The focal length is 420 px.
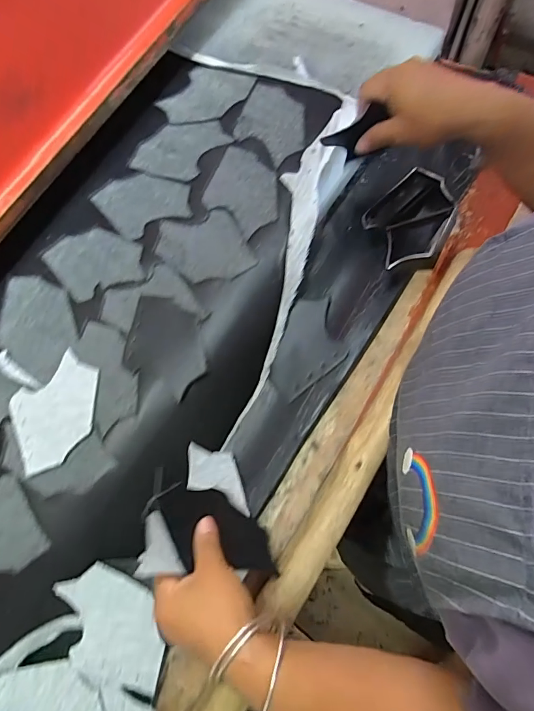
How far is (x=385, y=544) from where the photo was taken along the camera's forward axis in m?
0.50

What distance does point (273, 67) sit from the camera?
0.62 m

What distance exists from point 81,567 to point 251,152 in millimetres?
557

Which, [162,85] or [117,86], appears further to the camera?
[162,85]

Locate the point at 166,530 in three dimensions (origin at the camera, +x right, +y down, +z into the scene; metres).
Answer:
(-0.091, 0.158, 0.382)

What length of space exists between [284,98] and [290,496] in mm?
541

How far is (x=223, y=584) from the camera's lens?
0.36m

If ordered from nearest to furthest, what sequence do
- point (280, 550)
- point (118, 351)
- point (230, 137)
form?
1. point (280, 550)
2. point (118, 351)
3. point (230, 137)

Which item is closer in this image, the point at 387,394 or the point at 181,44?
the point at 387,394

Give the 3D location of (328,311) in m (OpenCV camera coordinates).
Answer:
(0.079, -0.056, 0.541)

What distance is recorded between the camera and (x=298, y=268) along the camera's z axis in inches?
20.82

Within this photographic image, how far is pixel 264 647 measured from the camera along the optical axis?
318 millimetres

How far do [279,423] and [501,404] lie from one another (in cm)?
30.1

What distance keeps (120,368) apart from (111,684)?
33.0 centimetres

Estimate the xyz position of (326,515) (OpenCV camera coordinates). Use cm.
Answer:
(6.1, 16.3, 43.0)

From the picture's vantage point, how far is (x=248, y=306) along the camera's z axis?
0.52m

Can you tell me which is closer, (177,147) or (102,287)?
(102,287)

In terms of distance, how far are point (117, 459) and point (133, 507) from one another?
0.06 meters

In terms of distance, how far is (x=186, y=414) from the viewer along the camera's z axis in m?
0.49

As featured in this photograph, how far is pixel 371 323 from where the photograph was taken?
0.51m

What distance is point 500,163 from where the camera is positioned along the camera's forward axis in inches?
15.41

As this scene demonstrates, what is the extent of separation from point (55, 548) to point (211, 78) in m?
0.66

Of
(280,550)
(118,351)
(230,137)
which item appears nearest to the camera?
(280,550)
